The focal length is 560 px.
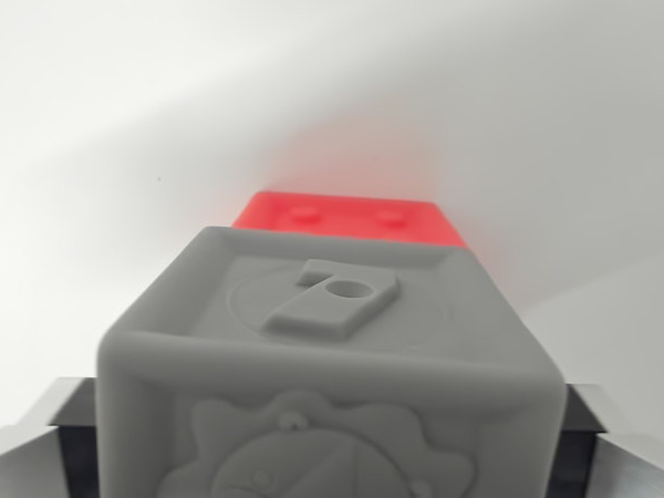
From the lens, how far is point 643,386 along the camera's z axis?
18.1 cm

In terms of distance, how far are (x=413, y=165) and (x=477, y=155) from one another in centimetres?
1.8

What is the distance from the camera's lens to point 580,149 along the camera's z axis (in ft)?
0.522

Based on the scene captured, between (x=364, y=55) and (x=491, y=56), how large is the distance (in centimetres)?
3.5

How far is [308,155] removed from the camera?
161mm

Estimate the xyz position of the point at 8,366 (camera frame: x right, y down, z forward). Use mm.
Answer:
(-104, 38, 183)

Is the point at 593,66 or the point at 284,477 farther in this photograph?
the point at 593,66

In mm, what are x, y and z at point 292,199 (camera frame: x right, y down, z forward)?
(-11, -14, 160)

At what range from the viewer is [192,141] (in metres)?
0.161

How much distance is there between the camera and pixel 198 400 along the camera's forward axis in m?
0.069

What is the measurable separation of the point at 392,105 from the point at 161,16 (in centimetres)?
6.6

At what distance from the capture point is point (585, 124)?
157 millimetres

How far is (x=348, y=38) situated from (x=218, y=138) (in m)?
0.045

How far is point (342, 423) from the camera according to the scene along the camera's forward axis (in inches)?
2.75

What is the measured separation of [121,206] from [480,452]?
13.1cm

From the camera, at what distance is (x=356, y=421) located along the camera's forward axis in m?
0.070

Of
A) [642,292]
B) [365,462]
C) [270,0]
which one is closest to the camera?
[365,462]

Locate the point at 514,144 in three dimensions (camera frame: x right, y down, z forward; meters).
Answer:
(0.052, -0.030, 0.159)

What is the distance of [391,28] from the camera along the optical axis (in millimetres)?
151

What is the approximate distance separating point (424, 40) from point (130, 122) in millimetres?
85

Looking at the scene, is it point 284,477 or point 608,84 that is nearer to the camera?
point 284,477

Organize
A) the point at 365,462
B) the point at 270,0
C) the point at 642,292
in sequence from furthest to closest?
the point at 642,292, the point at 270,0, the point at 365,462

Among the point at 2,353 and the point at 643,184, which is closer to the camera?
the point at 643,184
